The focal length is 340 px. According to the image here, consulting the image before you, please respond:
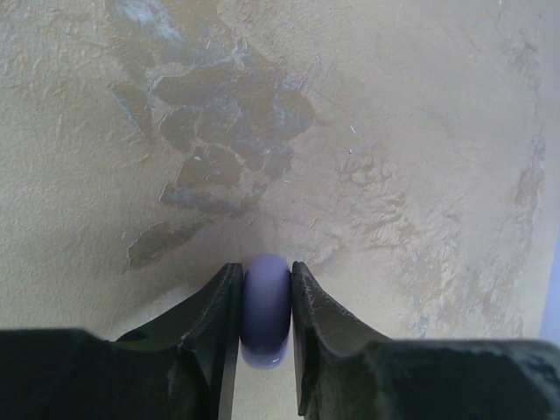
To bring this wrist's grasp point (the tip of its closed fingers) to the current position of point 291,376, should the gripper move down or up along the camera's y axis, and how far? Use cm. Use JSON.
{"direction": "down", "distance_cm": 7.3}

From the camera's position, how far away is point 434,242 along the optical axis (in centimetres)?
27.8

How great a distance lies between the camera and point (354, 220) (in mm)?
214

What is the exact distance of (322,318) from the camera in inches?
3.37

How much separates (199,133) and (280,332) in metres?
0.087

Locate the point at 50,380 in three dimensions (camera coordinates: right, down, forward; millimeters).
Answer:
(-21, 15, 31)

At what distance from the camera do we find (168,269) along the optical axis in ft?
0.480

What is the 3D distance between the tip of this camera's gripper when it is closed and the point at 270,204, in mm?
39

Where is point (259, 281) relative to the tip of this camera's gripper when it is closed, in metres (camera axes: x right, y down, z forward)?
(-0.001, 0.000, -0.025)

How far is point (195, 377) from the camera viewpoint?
64 millimetres

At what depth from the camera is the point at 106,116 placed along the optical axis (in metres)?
0.123

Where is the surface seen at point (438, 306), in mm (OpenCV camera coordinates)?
(137, 83, 301)

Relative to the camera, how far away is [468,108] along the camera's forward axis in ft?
0.914

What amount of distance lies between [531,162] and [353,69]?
12.12 inches

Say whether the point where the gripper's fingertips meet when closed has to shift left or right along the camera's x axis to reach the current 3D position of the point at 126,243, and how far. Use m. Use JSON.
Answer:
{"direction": "left", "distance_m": 0.055}

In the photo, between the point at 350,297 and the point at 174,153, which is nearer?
the point at 174,153

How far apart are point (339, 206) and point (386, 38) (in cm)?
10.8

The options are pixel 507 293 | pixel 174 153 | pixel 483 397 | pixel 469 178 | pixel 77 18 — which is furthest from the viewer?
pixel 507 293

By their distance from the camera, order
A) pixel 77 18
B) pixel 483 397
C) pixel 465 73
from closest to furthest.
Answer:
pixel 483 397, pixel 77 18, pixel 465 73

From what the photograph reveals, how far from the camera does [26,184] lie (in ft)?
0.368

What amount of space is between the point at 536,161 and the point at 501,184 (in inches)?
3.72

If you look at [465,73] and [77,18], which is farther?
[465,73]

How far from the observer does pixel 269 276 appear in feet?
0.406

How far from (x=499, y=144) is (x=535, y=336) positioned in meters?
0.353

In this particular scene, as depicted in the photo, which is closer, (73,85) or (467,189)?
(73,85)

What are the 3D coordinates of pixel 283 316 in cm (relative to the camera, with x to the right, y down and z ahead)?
(-0.1, 3.7, 12.1)

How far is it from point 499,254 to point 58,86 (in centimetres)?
41.1
